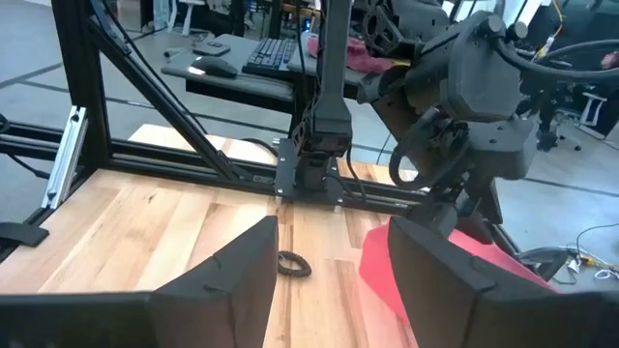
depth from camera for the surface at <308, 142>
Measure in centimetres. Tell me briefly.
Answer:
Close to 50.3 centimetres.
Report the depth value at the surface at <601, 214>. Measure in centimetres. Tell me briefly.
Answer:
Somewhere near 261.3 centimetres.
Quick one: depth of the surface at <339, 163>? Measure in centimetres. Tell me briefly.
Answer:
Depth: 71.2 centimetres.
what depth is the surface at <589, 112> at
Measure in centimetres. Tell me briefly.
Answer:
About 401.7 centimetres.
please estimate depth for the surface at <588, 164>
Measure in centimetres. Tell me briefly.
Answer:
357.4 centimetres from the camera.
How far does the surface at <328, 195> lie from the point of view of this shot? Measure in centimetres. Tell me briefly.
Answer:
It's about 55.7 centimetres away.
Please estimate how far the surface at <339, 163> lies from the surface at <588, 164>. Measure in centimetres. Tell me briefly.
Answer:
I'd say 427.2 centimetres.
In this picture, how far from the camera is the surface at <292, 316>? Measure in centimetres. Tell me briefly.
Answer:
It's roughly 37.4 centimetres from the lens.
